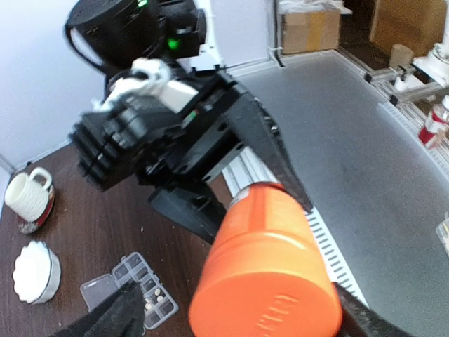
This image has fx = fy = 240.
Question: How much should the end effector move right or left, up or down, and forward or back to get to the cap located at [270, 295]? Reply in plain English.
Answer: 0.4 inches right, 1.2 inches up and 0.8 inches back.

